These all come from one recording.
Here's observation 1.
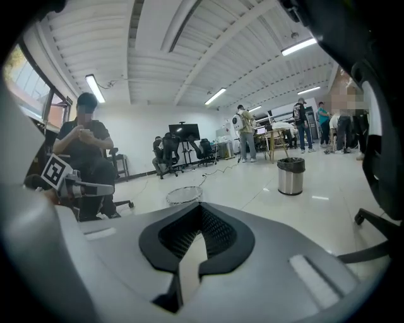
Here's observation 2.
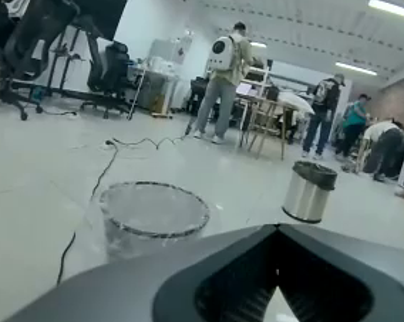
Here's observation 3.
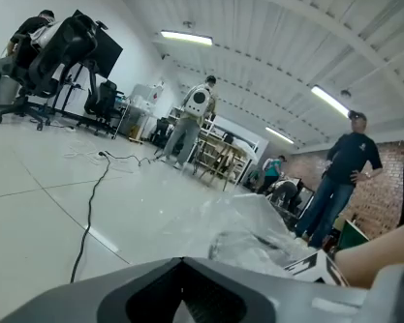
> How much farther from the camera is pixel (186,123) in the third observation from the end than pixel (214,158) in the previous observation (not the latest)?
201 cm.
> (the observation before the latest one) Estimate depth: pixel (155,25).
413 cm.
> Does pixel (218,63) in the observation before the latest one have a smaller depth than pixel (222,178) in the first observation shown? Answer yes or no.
No.
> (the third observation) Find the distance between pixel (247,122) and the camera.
545 cm.
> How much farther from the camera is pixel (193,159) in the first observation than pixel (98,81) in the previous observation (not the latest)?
139 cm.
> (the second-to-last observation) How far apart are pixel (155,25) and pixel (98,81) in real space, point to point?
237 cm.
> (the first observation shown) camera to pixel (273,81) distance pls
263 cm.
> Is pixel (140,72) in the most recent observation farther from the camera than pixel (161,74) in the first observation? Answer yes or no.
Yes.
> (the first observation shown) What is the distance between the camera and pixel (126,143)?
285 cm.
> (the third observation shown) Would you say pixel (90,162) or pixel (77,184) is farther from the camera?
Pixel (90,162).
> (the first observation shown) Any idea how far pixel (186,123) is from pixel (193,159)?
168 cm.
